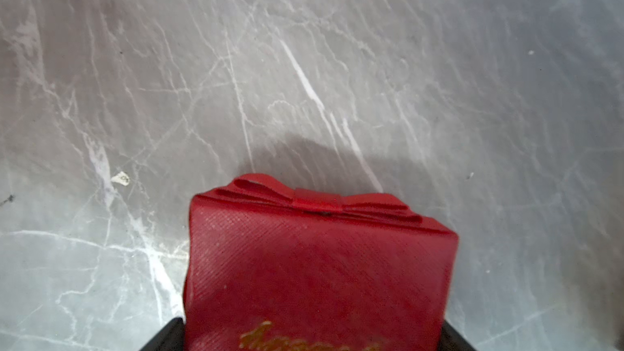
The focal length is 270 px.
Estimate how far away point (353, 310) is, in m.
0.084
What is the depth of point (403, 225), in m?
0.085
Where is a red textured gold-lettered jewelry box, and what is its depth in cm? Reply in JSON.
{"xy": [319, 280], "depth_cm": 8.4}
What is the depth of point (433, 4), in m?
0.113
